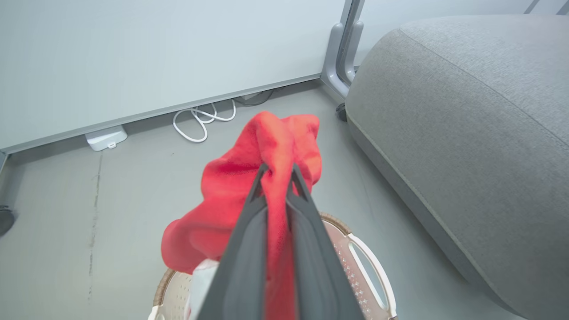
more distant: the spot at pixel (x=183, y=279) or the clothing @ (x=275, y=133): The spot at pixel (x=183, y=279).
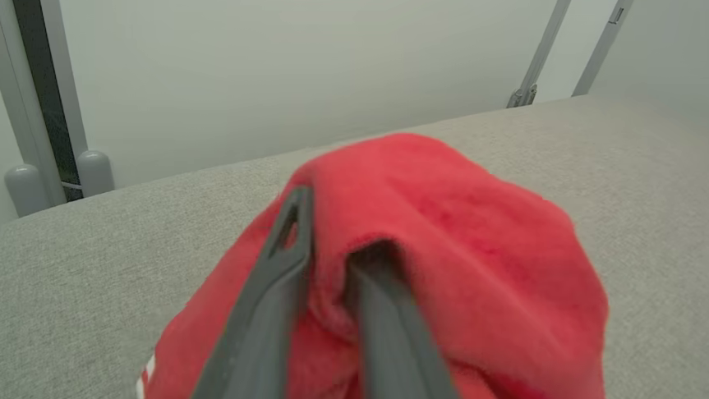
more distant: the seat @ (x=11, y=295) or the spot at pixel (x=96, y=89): The spot at pixel (x=96, y=89).
